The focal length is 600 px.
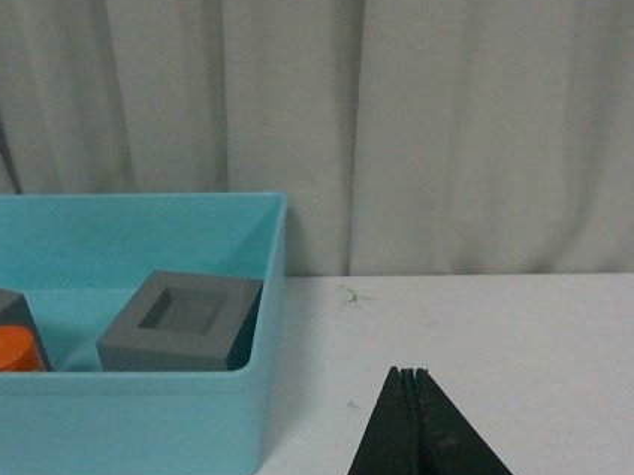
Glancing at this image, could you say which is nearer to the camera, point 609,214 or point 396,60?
point 396,60

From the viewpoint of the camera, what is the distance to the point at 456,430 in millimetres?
82

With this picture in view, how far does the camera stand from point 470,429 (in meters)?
0.082

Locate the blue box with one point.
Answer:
(82, 411)

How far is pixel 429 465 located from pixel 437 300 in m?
0.492

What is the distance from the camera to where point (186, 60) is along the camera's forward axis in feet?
1.588

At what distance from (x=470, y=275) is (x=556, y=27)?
244 mm

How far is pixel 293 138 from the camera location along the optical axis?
51.5 cm

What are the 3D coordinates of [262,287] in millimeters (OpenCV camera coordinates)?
(-40, 37, 443)

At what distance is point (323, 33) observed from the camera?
0.469 m

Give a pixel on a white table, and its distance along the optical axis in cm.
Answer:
(604, 392), 45.6 cm

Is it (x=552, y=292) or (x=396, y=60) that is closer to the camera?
(x=396, y=60)

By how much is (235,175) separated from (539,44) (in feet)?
0.909

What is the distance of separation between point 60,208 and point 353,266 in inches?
10.96

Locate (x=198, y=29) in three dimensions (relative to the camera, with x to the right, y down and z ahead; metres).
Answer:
(-0.093, -0.164, 0.474)

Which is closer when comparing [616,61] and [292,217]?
[616,61]

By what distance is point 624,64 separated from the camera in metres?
0.478

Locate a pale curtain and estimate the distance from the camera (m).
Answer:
(455, 61), 0.470 m

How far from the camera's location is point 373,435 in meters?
0.082

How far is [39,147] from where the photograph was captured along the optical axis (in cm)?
54.0
